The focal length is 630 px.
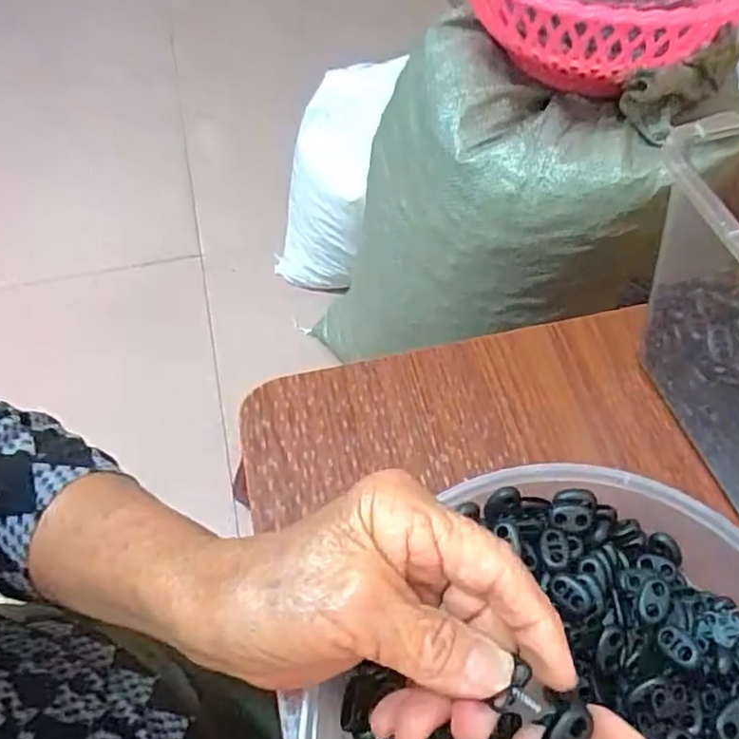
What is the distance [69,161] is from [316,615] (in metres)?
2.225

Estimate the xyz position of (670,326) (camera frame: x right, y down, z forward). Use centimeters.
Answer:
(16.9, -2.3, 33.1)

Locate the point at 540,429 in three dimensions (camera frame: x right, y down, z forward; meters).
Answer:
(0.104, 0.037, 0.363)

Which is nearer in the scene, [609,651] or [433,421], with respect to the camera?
[609,651]

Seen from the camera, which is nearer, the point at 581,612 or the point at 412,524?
the point at 412,524

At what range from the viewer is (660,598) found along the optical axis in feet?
0.857

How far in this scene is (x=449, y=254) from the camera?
648 mm

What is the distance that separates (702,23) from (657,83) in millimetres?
54

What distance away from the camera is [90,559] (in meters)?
0.248

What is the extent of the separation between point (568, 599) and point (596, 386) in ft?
0.485

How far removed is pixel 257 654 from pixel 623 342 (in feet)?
0.967

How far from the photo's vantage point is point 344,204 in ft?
3.134

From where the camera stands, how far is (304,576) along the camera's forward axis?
19.4cm

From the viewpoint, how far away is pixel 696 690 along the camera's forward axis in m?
0.238

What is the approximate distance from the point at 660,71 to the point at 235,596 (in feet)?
1.753

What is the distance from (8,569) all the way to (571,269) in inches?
19.99

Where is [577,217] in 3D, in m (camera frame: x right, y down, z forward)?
(0.193, -0.135, 0.559)

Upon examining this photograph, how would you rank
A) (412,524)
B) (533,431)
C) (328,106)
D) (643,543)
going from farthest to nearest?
(328,106), (533,431), (643,543), (412,524)

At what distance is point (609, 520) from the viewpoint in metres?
0.299

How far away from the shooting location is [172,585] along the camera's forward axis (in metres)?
0.218

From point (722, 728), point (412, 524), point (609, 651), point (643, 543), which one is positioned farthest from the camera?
point (643, 543)

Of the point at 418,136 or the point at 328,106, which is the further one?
the point at 328,106

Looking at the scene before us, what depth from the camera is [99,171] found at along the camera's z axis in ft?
6.924
